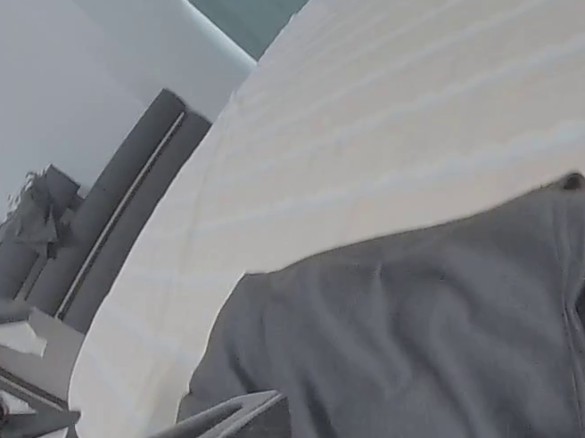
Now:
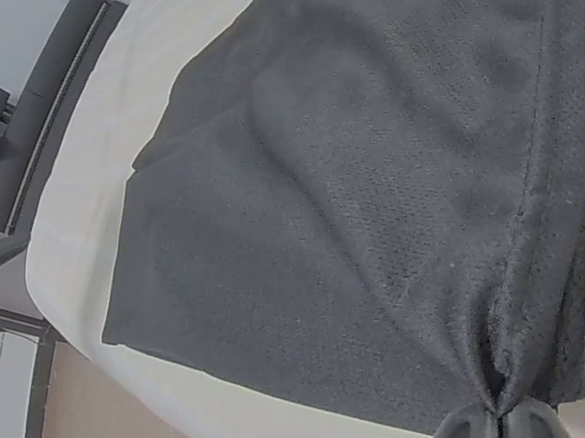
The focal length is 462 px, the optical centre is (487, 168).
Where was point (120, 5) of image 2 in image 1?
[200, 119]
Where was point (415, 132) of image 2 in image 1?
out of view
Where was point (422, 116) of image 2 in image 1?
out of view
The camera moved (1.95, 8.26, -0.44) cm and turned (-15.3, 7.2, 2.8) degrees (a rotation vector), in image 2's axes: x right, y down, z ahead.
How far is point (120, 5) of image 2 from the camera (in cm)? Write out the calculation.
In image 1: (200, 119)
Lens distortion: too large to triangulate
Depth by eye ≈ 177.8 cm
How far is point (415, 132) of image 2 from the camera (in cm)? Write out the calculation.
In image 1: out of view, so can't triangulate
Depth by eye ≈ 14.7 cm
